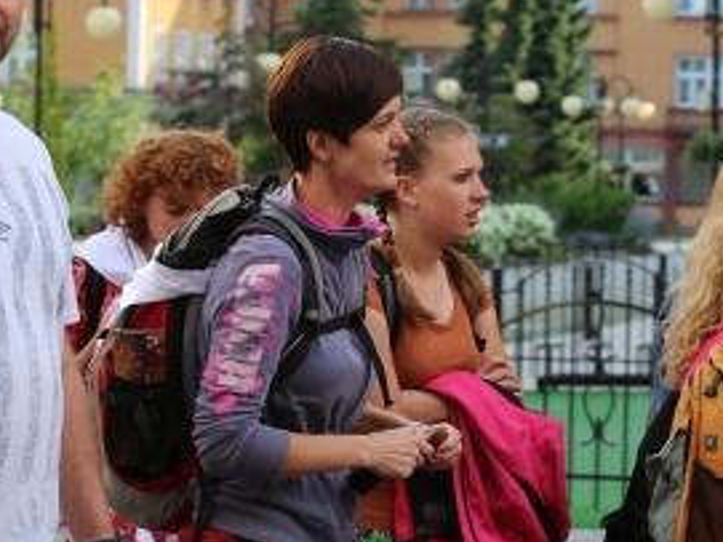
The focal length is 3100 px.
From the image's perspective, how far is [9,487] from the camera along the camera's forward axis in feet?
15.0

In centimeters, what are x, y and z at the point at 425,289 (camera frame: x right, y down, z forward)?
(13, 4, 632)

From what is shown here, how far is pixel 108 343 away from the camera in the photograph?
5618mm

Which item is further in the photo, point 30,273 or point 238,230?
point 238,230

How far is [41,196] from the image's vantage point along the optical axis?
4.72 meters

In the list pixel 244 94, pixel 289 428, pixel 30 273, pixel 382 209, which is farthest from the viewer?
pixel 244 94

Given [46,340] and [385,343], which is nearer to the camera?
[46,340]

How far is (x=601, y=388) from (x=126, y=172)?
1594 cm

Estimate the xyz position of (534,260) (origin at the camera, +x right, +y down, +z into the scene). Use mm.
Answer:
(2407, -148, 42955)

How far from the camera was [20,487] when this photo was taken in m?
4.60

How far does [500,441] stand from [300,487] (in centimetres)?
76

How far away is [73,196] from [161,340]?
67532mm

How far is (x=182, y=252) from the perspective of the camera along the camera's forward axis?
5.55 metres

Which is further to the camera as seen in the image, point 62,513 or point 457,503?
point 457,503

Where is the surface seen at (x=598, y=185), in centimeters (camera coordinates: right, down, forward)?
(559, -201, 7283)

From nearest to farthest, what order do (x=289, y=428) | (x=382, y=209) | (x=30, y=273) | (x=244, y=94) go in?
1. (x=30, y=273)
2. (x=289, y=428)
3. (x=382, y=209)
4. (x=244, y=94)

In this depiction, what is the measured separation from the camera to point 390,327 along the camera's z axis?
245 inches

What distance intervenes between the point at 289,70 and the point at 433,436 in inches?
28.7

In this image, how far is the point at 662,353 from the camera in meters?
6.96

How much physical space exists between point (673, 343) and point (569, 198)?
63.4 m

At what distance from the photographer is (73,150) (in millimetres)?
77147

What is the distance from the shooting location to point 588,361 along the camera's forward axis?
2557cm

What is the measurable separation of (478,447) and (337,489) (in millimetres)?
640
